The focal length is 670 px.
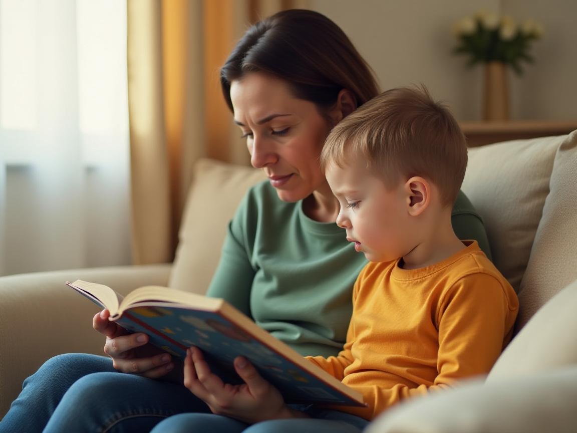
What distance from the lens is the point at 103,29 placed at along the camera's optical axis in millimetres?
1986

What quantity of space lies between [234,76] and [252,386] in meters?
0.68

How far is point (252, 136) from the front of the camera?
136 centimetres

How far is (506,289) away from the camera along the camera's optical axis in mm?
1003

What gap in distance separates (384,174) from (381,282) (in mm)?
197

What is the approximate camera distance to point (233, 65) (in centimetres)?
134

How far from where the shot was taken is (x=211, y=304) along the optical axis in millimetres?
731

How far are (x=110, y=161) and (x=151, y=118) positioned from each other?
0.59 ft

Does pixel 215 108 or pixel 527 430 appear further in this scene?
pixel 215 108

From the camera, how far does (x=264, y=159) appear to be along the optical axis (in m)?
1.32

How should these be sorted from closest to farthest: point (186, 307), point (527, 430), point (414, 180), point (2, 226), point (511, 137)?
point (527, 430), point (186, 307), point (414, 180), point (2, 226), point (511, 137)

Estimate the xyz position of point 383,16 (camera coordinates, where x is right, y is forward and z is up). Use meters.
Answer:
(0.39, 2.76, 0.83)

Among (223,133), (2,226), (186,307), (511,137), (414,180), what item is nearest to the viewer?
(186,307)

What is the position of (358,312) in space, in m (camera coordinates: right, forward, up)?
(0.12, 1.15, -0.17)

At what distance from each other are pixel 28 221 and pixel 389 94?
1170 millimetres

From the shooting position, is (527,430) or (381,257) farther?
(381,257)

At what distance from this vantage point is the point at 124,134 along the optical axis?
205 cm

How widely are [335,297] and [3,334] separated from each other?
664 millimetres

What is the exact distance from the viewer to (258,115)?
4.24 feet

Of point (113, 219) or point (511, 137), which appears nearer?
point (113, 219)

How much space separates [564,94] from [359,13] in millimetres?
1040

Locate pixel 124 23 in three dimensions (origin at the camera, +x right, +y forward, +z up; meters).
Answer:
(-0.50, 2.02, 0.59)

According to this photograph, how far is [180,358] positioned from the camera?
3.53 feet
